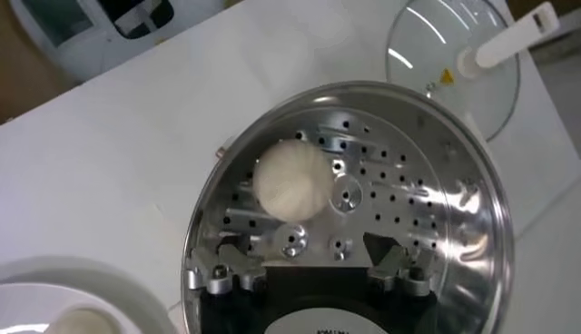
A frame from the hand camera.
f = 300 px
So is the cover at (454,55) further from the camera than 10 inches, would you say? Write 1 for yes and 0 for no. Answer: 1
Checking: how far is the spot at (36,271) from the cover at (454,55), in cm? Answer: 71.3 centimeters
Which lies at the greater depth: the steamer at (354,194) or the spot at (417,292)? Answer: the steamer at (354,194)
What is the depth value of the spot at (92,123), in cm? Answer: 38.6 centimeters
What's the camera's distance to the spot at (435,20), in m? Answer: 0.526 meters
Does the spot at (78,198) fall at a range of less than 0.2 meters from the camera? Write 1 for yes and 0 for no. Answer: 0
